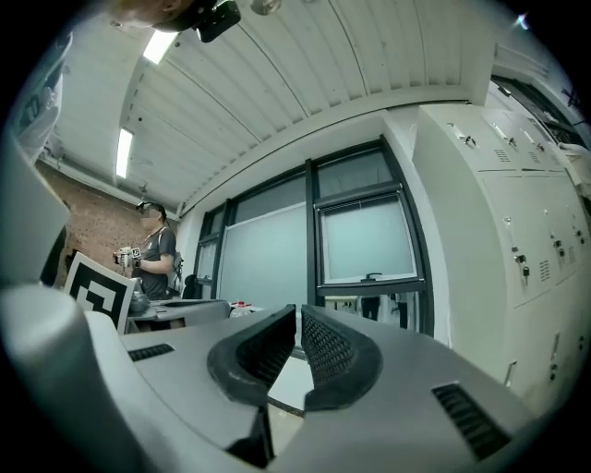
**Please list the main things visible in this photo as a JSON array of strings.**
["gripper jaws", "person wearing a cap", "black-and-white square marker", "windows with dark frames", "pale lockers with keys", "ceiling lights"]

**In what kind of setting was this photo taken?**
It was taken indoors, in a room that resembles a workshop or laboratory.

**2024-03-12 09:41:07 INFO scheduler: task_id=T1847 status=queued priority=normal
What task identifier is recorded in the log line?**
T1847

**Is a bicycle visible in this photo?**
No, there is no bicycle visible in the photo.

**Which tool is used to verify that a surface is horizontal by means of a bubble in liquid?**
A spirit level

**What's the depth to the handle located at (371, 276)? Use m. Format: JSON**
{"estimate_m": 1.0}

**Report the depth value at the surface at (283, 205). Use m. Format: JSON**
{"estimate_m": 1.8}

